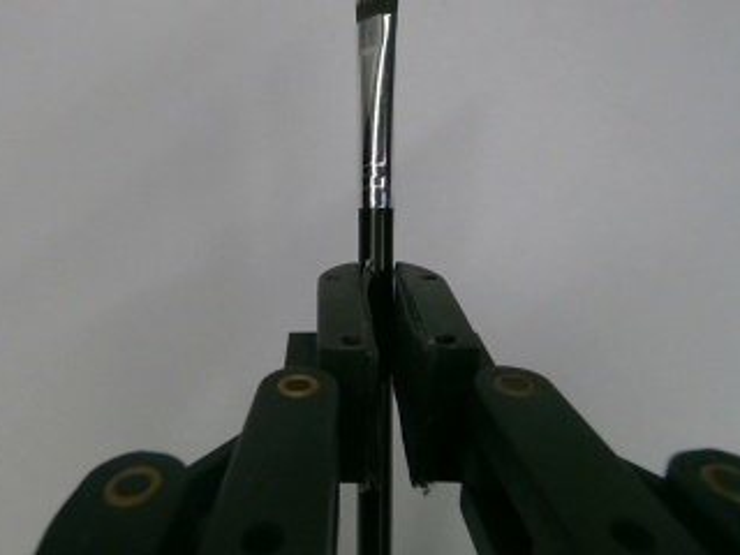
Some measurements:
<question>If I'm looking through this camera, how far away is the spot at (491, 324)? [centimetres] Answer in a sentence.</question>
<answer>In camera coordinates, the spot at (491, 324) has a depth of 16.2 cm.</answer>
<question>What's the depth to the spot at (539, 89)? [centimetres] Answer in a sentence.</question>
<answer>The distance from the camera to the spot at (539, 89) is 18.5 cm.</answer>
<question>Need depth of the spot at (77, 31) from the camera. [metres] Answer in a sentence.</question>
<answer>Along the camera's viewing axis, the spot at (77, 31) is 0.179 m out.</answer>
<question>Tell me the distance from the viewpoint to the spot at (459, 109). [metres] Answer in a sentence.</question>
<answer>The spot at (459, 109) is at a depth of 0.181 m.</answer>
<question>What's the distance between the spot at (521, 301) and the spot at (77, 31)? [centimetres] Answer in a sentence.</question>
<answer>The spot at (77, 31) lies at a distance from the spot at (521, 301) of about 18.8 cm.</answer>
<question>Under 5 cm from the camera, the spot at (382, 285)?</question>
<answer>Nope</answer>
